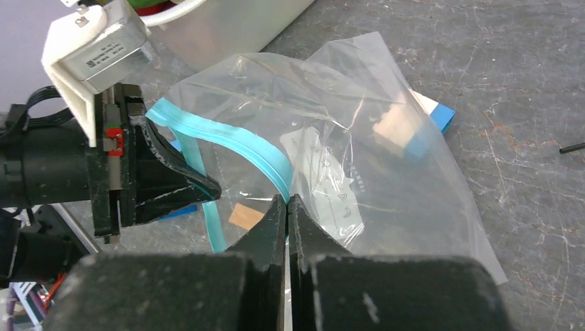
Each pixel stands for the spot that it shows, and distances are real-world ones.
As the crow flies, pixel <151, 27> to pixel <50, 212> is 35 cm.
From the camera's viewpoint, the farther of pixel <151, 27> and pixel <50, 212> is pixel <50, 212>.
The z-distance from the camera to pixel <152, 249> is 40 cm.
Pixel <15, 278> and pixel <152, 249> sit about 16 cm from each other.
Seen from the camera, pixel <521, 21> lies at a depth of 36 cm.
